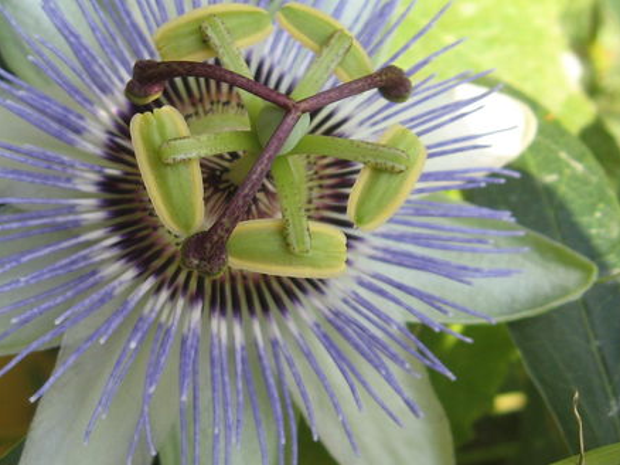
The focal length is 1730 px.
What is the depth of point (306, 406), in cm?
20.3
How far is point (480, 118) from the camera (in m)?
0.219
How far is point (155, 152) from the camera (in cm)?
19.1
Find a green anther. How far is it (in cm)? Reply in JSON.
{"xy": [167, 177], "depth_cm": 19.1}
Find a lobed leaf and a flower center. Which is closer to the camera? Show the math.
Lobed leaf: pixel (598, 318), depth ≈ 22.1 cm
Flower center: pixel (265, 141), depth ≈ 20.0 cm
Depths: 20.0 < 22.1
Closer: flower center
